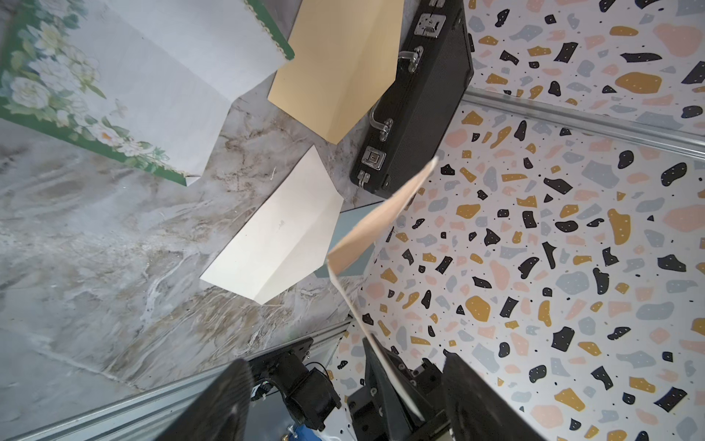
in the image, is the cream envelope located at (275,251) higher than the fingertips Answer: Yes
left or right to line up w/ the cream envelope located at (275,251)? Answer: Left
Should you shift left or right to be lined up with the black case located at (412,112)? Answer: Right
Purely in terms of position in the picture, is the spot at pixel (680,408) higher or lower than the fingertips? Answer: Lower
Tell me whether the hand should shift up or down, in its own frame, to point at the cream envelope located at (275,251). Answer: Down
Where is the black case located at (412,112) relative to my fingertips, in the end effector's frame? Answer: Right 10.2 cm, up 6.6 cm and forward 36.2 cm
